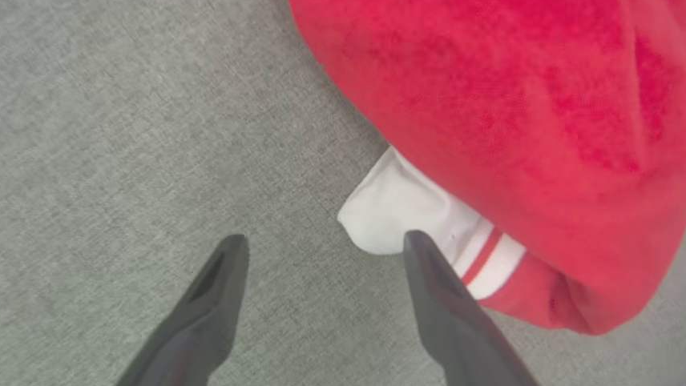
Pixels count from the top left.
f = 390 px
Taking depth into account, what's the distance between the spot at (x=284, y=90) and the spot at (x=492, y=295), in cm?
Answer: 10.3 cm.
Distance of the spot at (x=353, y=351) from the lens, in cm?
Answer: 14.7 cm.
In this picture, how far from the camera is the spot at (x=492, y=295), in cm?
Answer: 12.9 cm.
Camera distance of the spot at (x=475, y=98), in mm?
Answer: 103 mm.
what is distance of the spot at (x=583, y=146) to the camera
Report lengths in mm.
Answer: 103 mm.
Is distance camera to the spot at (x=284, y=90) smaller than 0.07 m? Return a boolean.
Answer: False
